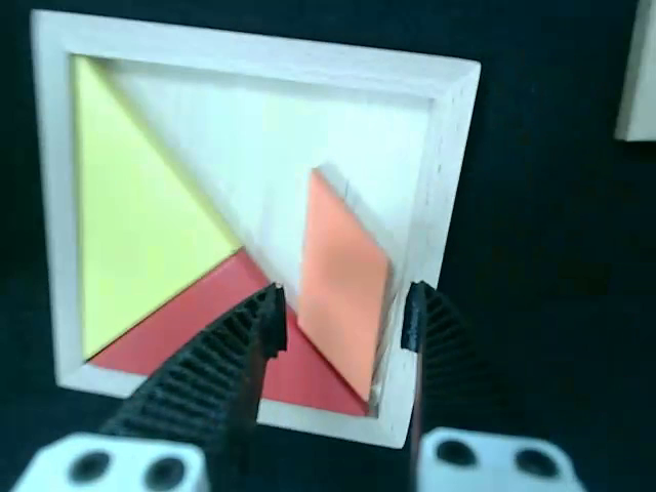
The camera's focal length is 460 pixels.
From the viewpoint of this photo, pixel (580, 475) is 16 cm away.
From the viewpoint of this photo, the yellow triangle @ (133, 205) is 15 cm away.
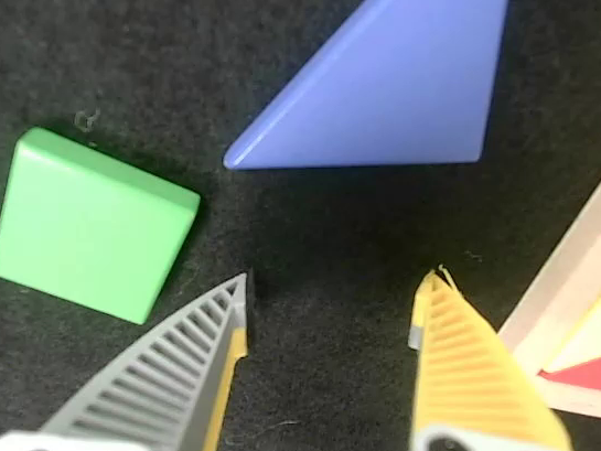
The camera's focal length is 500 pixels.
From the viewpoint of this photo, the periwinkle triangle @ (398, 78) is 8 cm away.
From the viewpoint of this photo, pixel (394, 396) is 14 cm away.
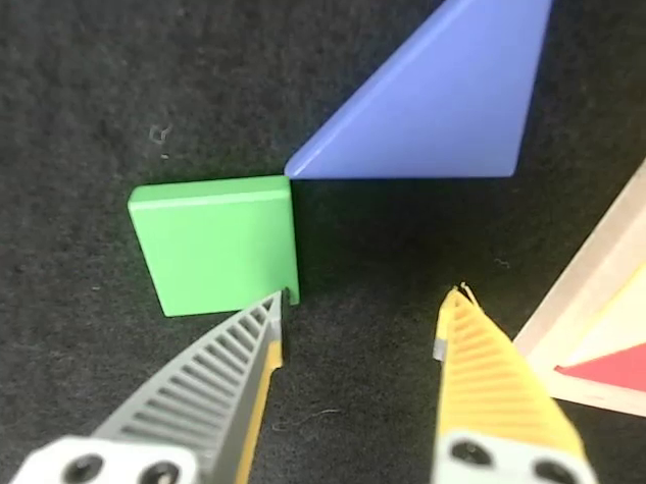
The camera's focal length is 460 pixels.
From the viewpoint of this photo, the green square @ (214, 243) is 11 cm away.
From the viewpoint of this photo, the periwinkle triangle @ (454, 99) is 9 cm away.
